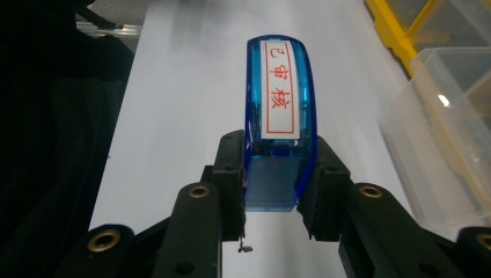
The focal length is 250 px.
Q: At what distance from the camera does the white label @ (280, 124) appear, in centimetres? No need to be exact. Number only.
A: 8
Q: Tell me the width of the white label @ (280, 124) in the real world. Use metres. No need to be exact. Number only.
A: 0.01
